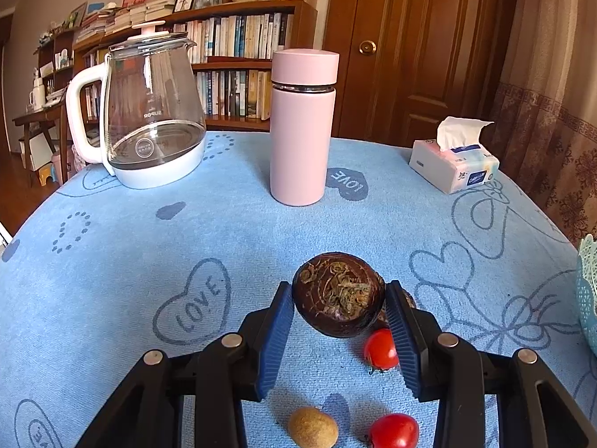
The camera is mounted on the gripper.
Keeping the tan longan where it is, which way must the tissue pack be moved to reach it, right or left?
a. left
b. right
a
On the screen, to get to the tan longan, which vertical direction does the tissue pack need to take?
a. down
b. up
a
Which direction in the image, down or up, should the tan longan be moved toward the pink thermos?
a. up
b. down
a
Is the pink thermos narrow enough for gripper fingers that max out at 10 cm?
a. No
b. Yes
b
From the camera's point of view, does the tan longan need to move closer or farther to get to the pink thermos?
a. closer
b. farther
b
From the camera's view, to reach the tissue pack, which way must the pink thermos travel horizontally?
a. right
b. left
a
